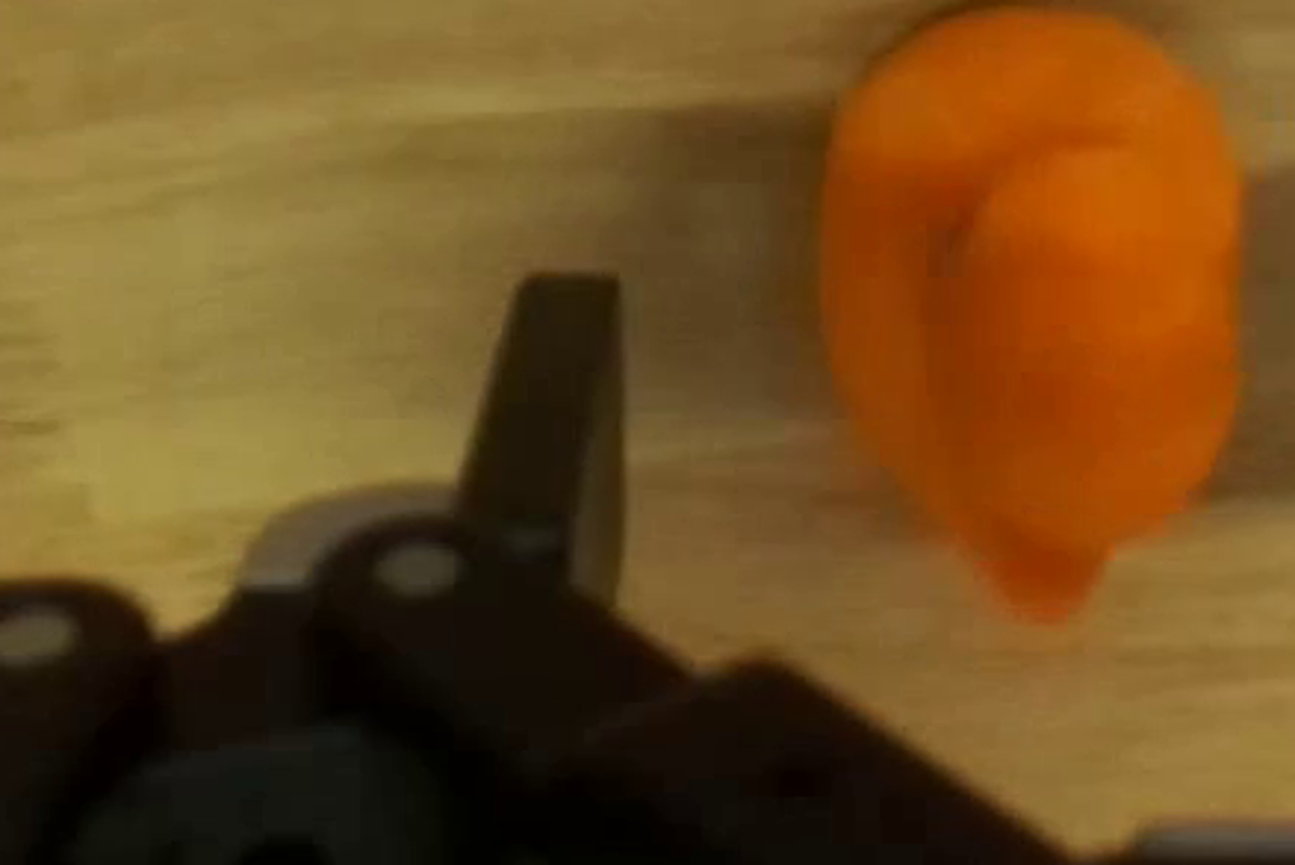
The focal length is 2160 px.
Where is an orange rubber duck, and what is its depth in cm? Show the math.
Position in the image: (1028, 166)
Edge pixels: (820, 307), (1236, 315)
Size in pixels = sqrt((1236 - 820)^2 + (315 - 307)^2) = 416 px
True size: about 3.6 cm
Depth = focal length * true size / size in pixels = 2160 * 3.6 / 416 = 18.7 cm
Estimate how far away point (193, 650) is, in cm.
11.4
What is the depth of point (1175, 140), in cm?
18.3
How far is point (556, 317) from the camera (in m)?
0.146
